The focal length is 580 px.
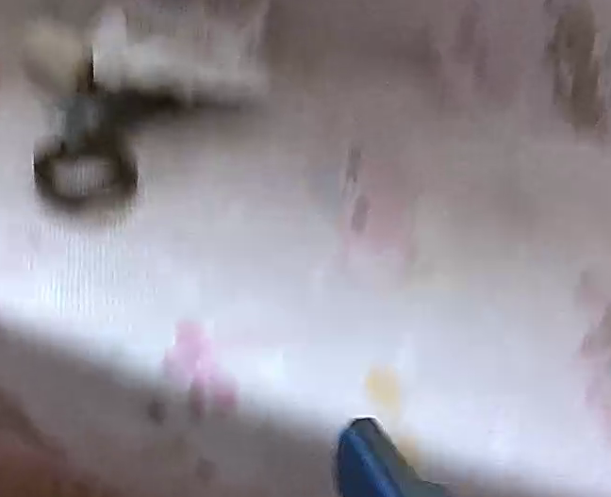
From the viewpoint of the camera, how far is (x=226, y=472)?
0.579 ft

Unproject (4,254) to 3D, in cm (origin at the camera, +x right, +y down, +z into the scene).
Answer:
(-9.9, 0.1, 17.4)

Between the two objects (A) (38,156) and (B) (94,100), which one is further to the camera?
(B) (94,100)

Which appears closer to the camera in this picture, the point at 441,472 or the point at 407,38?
the point at 441,472

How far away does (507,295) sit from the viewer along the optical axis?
205 mm

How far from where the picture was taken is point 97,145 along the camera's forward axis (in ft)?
0.691

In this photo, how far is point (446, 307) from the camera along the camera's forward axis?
0.195 meters

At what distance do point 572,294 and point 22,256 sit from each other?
0.205 metres

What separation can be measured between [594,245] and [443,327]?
0.102 m

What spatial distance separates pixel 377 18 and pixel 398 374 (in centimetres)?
20.3

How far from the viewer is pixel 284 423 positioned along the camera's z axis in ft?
0.511

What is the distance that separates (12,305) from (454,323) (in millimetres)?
144

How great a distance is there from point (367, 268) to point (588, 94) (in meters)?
0.217

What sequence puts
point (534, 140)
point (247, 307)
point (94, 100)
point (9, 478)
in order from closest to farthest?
point (247, 307) < point (94, 100) < point (534, 140) < point (9, 478)

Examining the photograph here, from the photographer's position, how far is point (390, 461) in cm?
9.7

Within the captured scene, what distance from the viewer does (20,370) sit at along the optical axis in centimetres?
16.9

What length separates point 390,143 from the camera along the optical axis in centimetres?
25.5

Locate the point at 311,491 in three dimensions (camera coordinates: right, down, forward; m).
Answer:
(0.005, 0.076, 0.172)

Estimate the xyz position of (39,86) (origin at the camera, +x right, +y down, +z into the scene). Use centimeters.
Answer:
(-12.2, -7.9, 24.5)

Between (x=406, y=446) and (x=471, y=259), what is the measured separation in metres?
0.084

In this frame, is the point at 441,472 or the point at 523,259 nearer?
the point at 441,472

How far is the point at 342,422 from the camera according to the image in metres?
0.158

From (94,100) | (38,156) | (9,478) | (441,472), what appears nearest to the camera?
(441,472)
